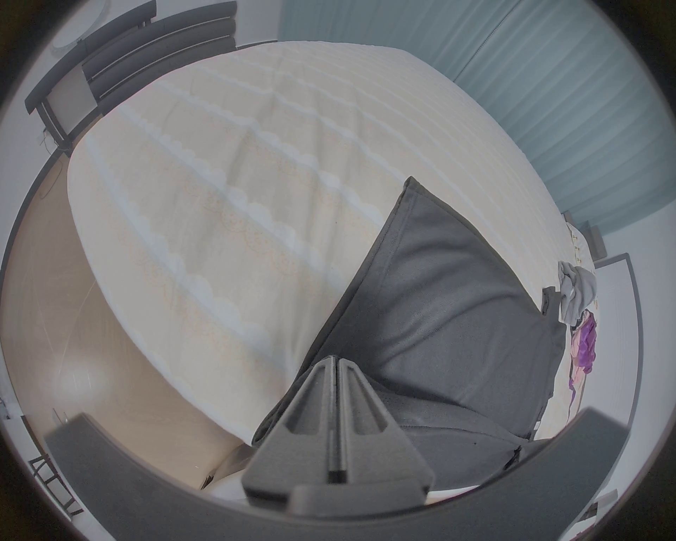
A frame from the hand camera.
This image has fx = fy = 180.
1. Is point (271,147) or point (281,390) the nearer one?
Point (281,390).
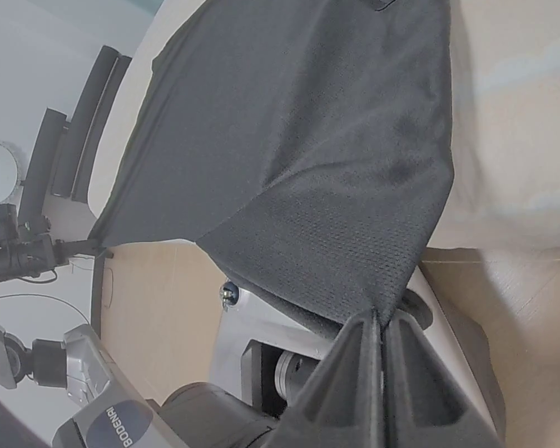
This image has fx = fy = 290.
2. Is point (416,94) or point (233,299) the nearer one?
Point (416,94).
